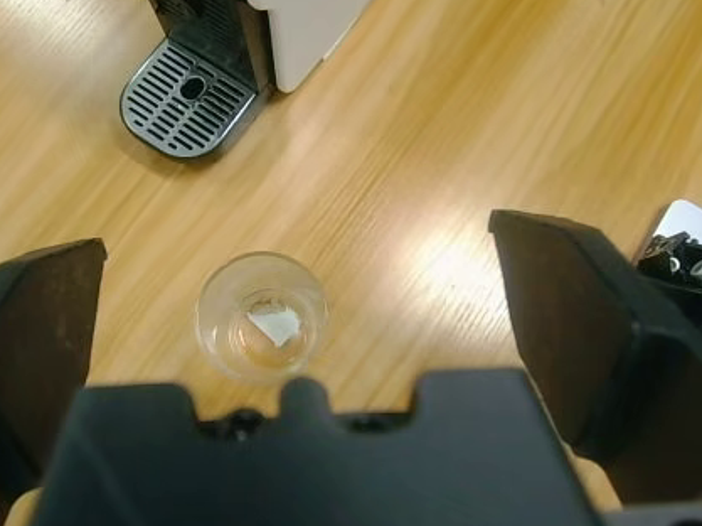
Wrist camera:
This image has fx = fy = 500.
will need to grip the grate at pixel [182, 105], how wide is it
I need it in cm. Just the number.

8.2

